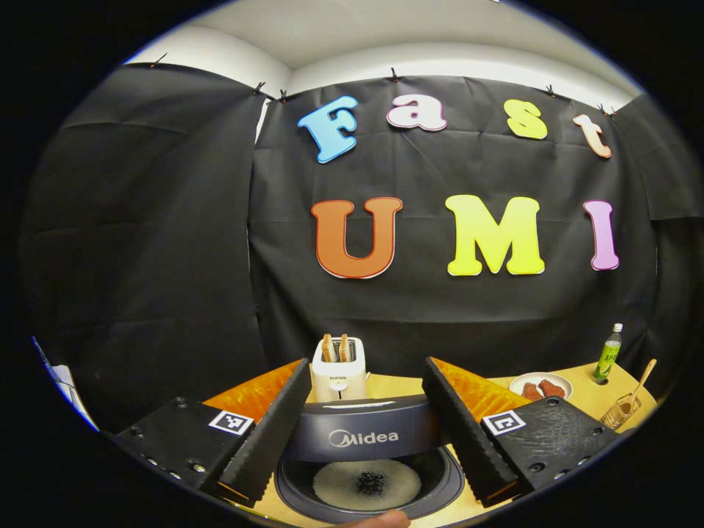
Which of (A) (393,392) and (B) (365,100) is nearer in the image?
(A) (393,392)

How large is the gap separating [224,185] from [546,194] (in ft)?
3.597

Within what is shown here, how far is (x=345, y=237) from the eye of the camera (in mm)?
721

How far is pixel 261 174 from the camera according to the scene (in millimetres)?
790

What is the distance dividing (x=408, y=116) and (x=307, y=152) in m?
0.400

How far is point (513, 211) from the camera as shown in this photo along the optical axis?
22.62 inches

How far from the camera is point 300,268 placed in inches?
29.89

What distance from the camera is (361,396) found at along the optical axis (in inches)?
17.34

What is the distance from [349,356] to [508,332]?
0.507 meters

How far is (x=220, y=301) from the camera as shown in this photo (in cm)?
70.2

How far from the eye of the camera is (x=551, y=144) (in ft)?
1.608

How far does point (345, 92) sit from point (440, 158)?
0.552 meters

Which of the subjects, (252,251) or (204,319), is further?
(252,251)

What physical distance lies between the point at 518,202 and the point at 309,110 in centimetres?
89.8

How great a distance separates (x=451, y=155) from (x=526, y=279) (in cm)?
50.8

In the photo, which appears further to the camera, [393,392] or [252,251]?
[252,251]

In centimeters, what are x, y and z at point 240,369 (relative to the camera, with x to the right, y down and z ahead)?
(-43.1, 44.1, 72.6)

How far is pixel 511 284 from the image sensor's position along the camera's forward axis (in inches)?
23.13

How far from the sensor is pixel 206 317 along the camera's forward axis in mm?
654

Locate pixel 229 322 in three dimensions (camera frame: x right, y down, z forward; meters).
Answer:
(-0.437, 0.228, 0.721)

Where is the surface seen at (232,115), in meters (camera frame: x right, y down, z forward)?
(-0.499, -0.668, 0.660)
